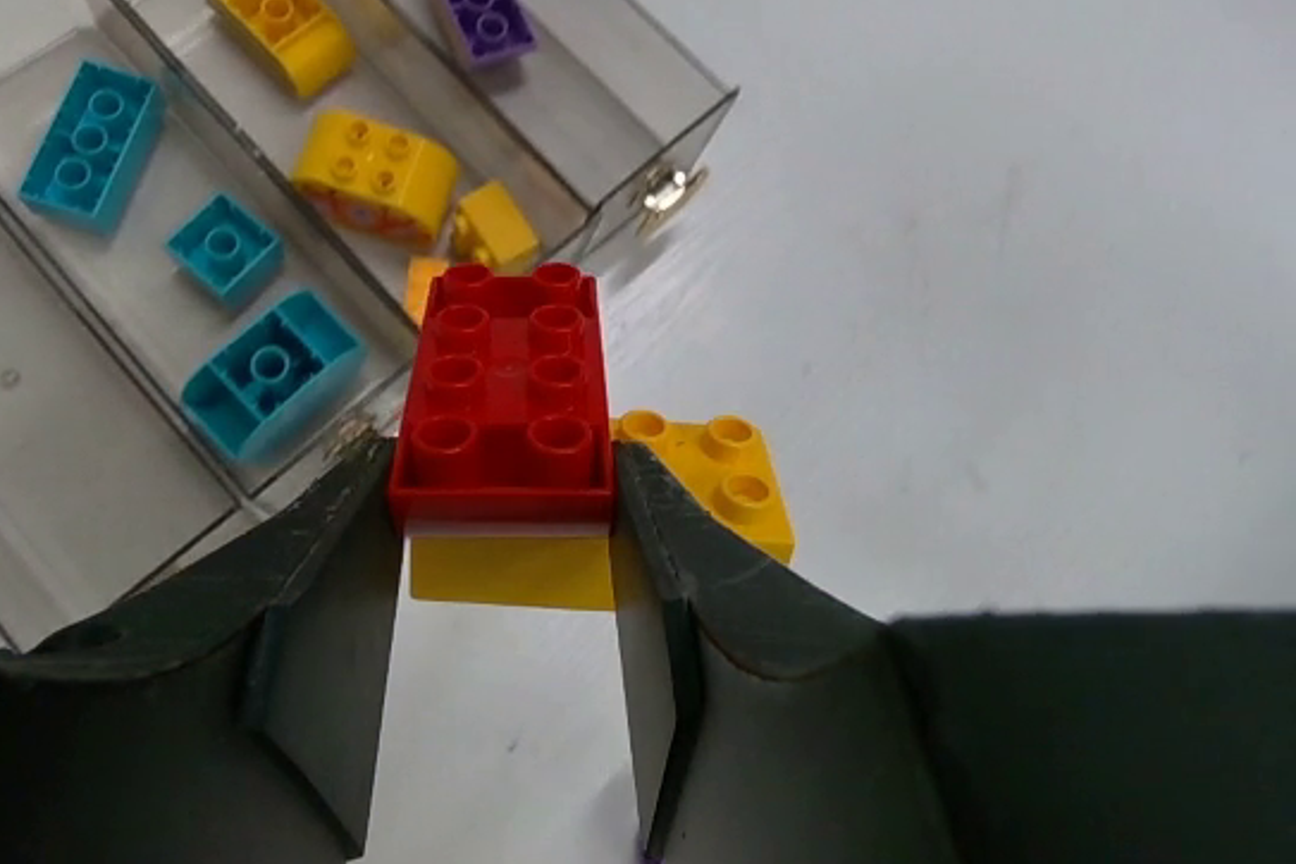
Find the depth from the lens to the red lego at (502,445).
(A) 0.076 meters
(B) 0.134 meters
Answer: (B)
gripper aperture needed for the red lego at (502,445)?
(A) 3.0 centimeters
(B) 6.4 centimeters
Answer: (A)
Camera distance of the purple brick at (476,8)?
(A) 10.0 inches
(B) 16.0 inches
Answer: (B)
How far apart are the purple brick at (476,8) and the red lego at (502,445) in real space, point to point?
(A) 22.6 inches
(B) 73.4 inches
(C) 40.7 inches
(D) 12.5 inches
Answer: (D)
